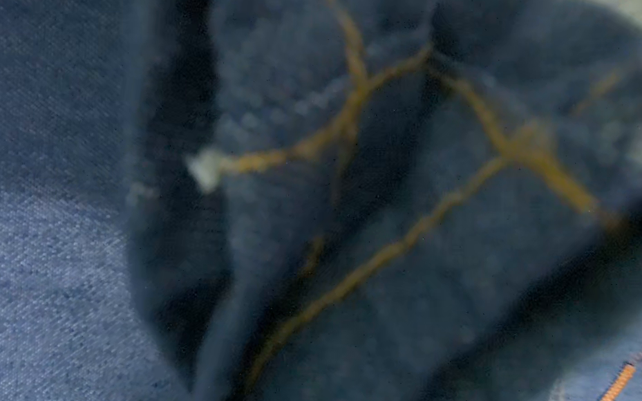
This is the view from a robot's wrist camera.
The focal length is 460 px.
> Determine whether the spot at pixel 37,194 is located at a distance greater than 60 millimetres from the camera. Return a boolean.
True
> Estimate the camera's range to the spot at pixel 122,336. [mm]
125 millimetres.
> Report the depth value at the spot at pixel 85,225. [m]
0.110 metres.
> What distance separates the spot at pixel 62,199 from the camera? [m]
0.107 metres.
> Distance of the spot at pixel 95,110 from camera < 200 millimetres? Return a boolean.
True
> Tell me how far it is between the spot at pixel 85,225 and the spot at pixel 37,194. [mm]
12 millimetres.
